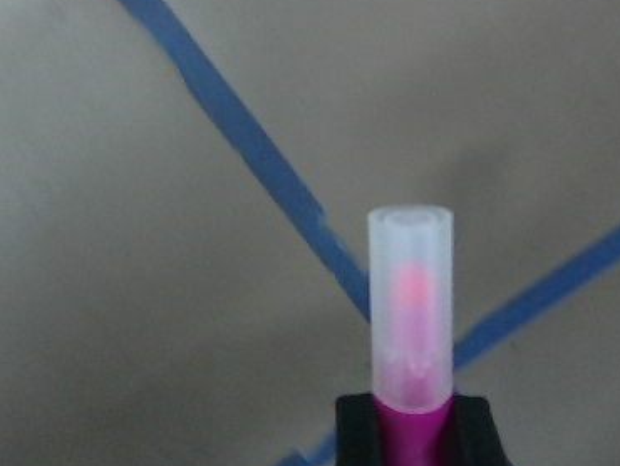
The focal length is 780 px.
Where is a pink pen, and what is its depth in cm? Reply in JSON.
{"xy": [408, 237], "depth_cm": 14.6}
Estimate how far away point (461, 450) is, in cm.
13.4
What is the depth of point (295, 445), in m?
0.25
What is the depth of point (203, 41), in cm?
22.1
